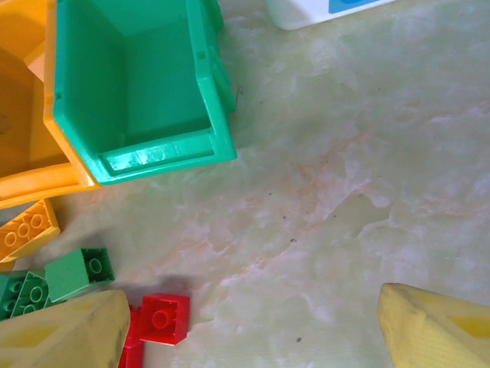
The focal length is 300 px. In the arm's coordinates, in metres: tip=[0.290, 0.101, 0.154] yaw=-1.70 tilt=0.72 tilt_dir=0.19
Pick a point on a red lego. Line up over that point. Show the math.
Red lego: pixel (163, 318)
Where the gripper would land: (302, 275)
Gap right in the picture ≈ -0.105 m
Gap up in the picture ≈ -0.030 m
Picture right, in the arm's axes = (cos(yaw), sin(yaw)) = (cos(-1.70), sin(-1.70)) = (-0.129, -0.992)
Picture up, in the arm's axes = (-sin(yaw), cos(yaw)) = (0.992, -0.129)
Move = gap right × picture right + gap up × picture up = -0.105 × (-0.129, -0.992) + (-0.030) × (0.992, -0.129) = (-0.016, 0.108) m
Target = tip + move = (0.290, 0.101) + (-0.016, 0.108) = (0.274, 0.209) m
Distance to move = √((-0.016)² + 0.108²) = 0.109 m
Lined up before the move (within 0.02 m)? 0.109 ≥ 0.02, so no
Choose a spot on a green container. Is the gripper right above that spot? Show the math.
Green container: pixel (130, 84)
Where the gripper would land: (302, 275)
Gap right in the picture ≈ -0.158 m
Gap up in the picture ≈ 0.186 m
Picture right, in the arm's axes = (cos(yaw), sin(yaw)) = (cos(-1.70), sin(-1.70)) = (-0.129, -0.992)
Picture up, in the arm's axes = (-sin(yaw), cos(yaw)) = (0.992, -0.129)
Move = gap right × picture right + gap up × picture up = -0.158 × (-0.129, -0.992) + 0.186 × (0.992, -0.129) = (0.205, 0.133) m
Target = tip + move = (0.290, 0.101) + (0.205, 0.133) = (0.495, 0.234) m
Distance to move = √(0.205² + 0.133²) = 0.244 m
Lined up (within 0.02 m)? 0.244 ≥ 0.02, so no
